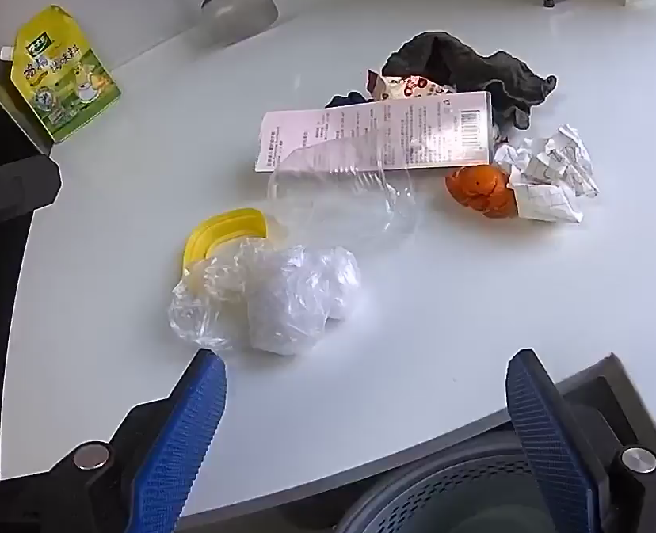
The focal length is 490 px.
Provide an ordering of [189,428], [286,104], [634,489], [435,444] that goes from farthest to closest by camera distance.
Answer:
[286,104]
[435,444]
[189,428]
[634,489]

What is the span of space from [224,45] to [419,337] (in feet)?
1.662

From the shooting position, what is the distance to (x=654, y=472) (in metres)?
0.065

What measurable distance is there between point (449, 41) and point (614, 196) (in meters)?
0.170

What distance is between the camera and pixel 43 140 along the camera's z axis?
0.611 metres

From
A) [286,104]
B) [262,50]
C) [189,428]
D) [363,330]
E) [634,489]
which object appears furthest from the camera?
[262,50]

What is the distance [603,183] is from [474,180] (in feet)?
0.327

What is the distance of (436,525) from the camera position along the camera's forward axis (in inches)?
17.29

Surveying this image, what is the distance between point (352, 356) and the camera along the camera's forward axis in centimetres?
29.9

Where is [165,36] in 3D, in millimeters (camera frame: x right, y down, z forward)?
(-232, -317, 599)

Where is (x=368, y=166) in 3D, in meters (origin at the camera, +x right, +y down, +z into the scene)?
(0.030, -0.075, 0.363)

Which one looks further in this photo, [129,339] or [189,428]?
[129,339]

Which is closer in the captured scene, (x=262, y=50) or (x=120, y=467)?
(x=120, y=467)

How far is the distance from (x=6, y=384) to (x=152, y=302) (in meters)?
0.192

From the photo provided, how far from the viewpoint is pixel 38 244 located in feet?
1.631

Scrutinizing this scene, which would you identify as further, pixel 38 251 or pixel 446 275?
pixel 38 251

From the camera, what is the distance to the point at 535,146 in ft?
1.008

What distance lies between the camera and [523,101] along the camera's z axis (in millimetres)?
338

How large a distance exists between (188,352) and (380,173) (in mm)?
196

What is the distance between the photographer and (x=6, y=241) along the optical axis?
1.746ft

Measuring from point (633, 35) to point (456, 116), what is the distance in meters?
0.257

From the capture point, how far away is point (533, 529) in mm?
441

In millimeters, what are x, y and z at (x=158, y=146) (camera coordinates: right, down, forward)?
(-191, -132, 513)
